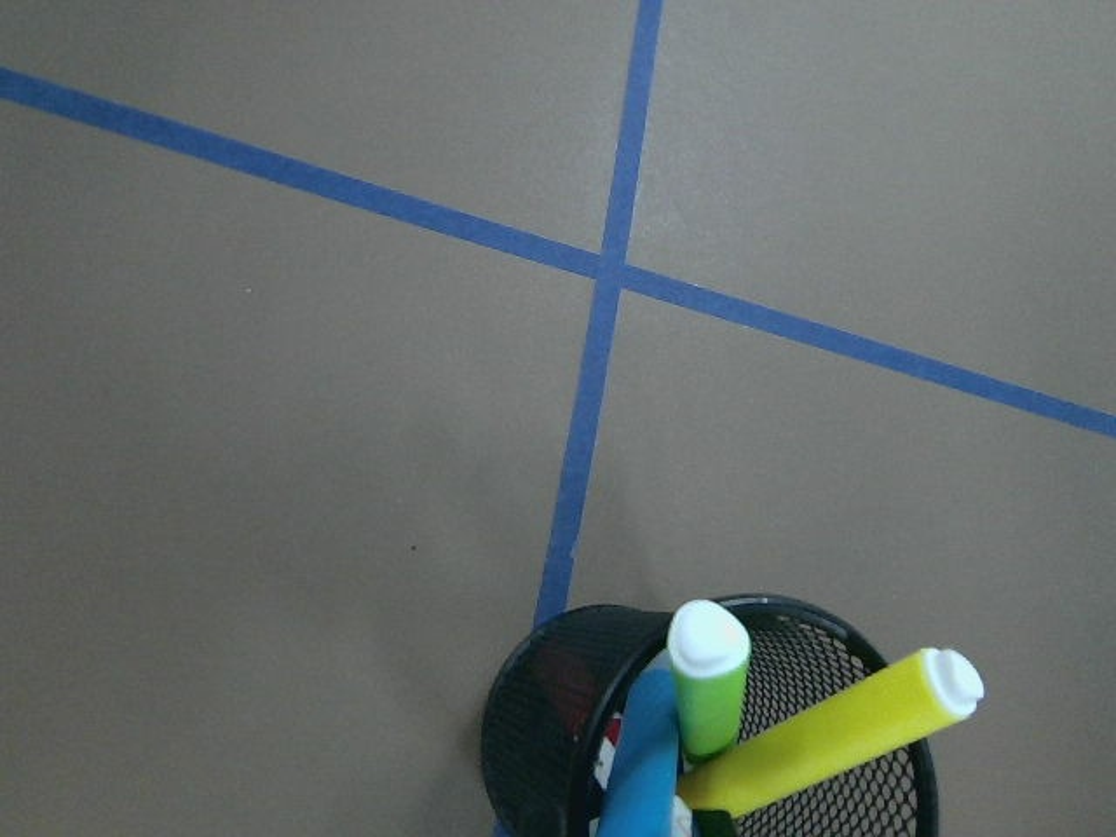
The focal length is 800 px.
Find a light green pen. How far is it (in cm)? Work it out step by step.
Pixel: (707, 637)
Opposite edges: (675, 684), (745, 674)
Span in pixels = sqrt((745 - 675)**2 + (684 - 674)**2) = 71 px
True span ~ 1.4 cm
Distance = focal length * true span / span in pixels = 800 * 1.4 / 71 = 15.8 cm
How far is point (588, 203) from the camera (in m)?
0.302
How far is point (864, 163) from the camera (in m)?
0.347
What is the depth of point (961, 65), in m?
0.377
